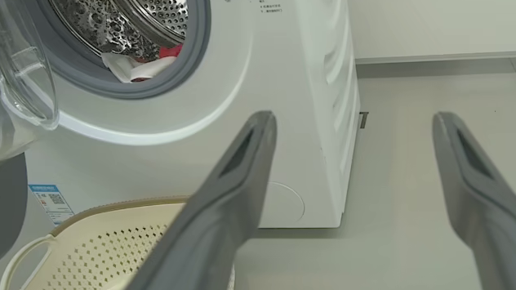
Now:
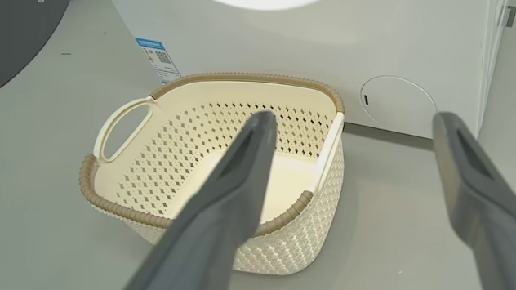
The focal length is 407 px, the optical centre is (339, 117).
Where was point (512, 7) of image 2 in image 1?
[363, 113]
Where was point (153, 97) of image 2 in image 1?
[52, 235]
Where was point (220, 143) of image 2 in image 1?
[119, 267]
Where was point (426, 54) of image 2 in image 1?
[288, 161]
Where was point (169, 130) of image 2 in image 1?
[68, 264]
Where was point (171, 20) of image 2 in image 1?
[67, 162]
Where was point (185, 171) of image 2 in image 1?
out of view
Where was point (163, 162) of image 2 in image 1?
out of view
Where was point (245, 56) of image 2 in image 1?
[138, 184]
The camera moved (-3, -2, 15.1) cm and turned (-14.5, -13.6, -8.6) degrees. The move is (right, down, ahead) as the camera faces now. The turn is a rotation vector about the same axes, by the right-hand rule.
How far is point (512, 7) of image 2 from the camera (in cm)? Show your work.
Same point in image 1: (363, 113)
Lens distortion: small
With the camera's turn undone = (363, 113) rotated by (14.5, 13.6, 8.6) degrees = (475, 16)
Shift in x = 475 − 512 = -37 px
Pixels from centre = 475 − 339 = 136 px
Depth = (focal length × move right − pixels from centre × move ahead) ÷ shift = (407 × (-3) − 136 × 15.1) ÷ (-37) = (-1221 − 2053.6) ÷ (-37) = -3274.6 ÷ (-37) = 88.5 cm
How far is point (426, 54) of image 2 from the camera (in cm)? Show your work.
Same point in image 1: (288, 161)
Lens distortion: small
With the camera's turn undone = (288, 161) rotated by (14.5, 13.6, 8.6) degrees = (387, 56)
Shift in x = 387 − 426 = -39 px
Pixels from centre = 387 − 339 = 48 px
Depth = (focal length × move right − pixels from centre × move ahead) ÷ shift = (407 × (-3) − 48 × 15.1) ÷ (-39) = (-1221 − 724.8) ÷ (-39) = -1945.8 ÷ (-39) = 49.9 cm
